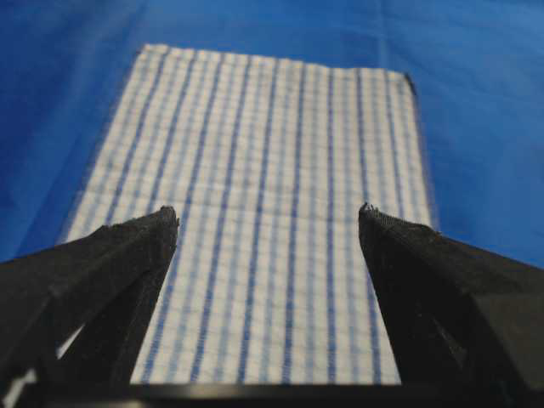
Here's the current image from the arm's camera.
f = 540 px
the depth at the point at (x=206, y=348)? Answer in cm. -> 33.1 centimetres.
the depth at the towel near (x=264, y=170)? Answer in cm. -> 44.0 centimetres.
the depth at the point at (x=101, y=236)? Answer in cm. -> 12.8 centimetres.
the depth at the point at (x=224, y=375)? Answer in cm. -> 32.1 centimetres.
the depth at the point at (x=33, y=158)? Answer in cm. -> 43.1 centimetres.
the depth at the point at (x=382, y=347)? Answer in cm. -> 34.1 centimetres.
